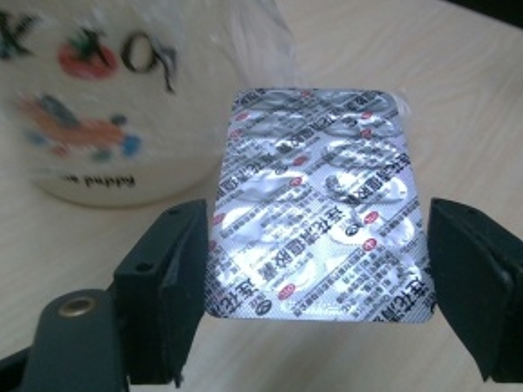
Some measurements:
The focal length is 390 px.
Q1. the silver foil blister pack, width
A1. 5.2cm.

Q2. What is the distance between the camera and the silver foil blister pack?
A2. 9.4cm.

